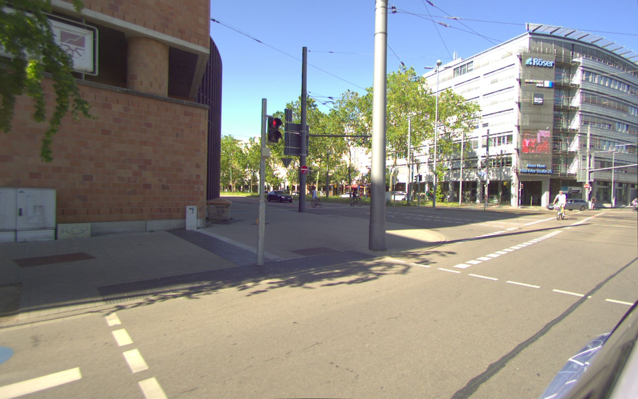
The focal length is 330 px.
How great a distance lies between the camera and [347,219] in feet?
60.6

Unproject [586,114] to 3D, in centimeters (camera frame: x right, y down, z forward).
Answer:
(4107, -1176, 4976)

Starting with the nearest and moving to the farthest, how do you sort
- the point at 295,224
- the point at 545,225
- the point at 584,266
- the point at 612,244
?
1. the point at 584,266
2. the point at 612,244
3. the point at 295,224
4. the point at 545,225

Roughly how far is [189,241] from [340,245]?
434cm

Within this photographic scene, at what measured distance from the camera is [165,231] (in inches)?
436

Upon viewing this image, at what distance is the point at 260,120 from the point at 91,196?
6.49m

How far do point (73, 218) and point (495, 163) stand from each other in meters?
55.9

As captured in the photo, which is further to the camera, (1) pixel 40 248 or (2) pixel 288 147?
(2) pixel 288 147

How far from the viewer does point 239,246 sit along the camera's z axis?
29.5 feet

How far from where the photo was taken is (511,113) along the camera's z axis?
50.0m

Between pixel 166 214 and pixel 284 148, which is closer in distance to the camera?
pixel 166 214

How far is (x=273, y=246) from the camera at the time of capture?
29.6ft

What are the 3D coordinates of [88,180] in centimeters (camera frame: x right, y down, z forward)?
(-690, -44, 1007)

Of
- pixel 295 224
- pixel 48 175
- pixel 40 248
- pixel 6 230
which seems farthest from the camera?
pixel 295 224

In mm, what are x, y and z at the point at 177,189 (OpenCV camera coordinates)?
(-4911, -227, 11835)

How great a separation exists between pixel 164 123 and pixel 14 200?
15.2 feet

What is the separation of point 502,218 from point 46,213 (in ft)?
72.0

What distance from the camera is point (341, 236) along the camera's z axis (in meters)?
11.4

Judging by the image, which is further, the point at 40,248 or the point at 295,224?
the point at 295,224

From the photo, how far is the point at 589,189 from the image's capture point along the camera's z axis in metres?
52.7

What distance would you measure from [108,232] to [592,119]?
64.1 metres

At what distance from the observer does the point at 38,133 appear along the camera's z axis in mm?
9273

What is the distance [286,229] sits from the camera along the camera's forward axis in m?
12.7
